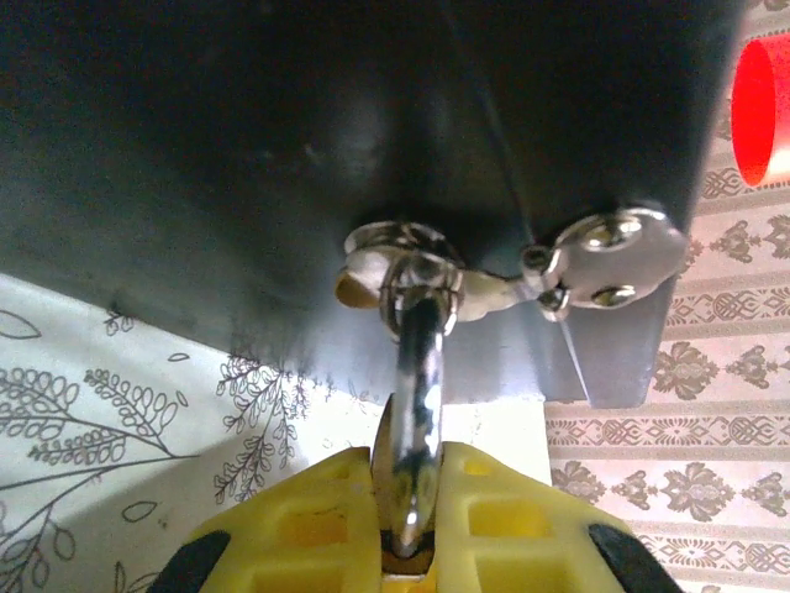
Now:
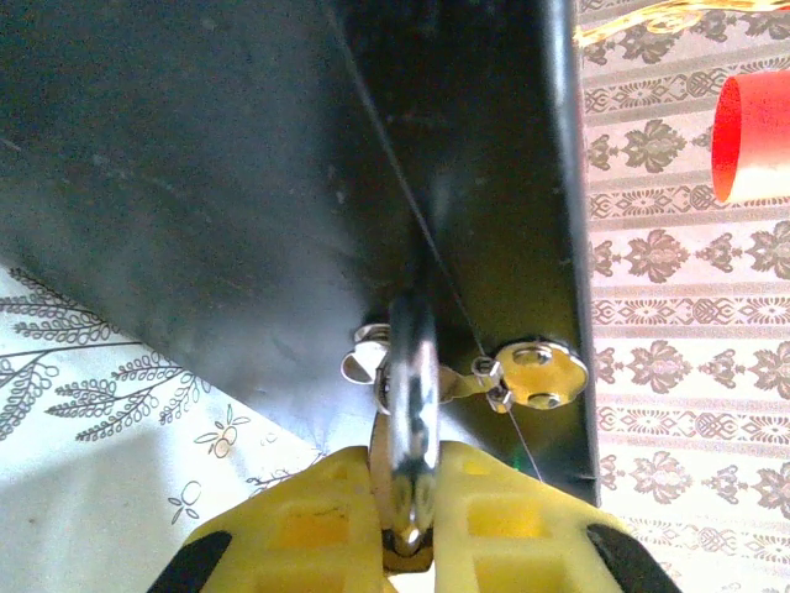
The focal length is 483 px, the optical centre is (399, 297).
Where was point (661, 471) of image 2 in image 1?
[696, 485]
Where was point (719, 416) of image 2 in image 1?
[754, 420]
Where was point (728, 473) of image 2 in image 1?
[772, 482]
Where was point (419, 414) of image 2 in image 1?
moved
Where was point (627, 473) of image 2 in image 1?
[659, 490]
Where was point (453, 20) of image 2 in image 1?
moved
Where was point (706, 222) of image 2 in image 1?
[717, 211]
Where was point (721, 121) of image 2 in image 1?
[743, 95]
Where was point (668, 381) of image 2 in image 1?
[694, 385]
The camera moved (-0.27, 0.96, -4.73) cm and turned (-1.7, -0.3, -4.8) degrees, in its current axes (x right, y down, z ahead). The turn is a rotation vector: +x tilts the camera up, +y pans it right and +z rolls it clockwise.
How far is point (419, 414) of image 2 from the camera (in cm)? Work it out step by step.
In image 1: it moved, so can't triangulate
Depth ≈ 6.1 cm
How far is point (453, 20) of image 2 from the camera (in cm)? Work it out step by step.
In image 1: it moved, so can't triangulate
Depth ≈ 3.6 cm
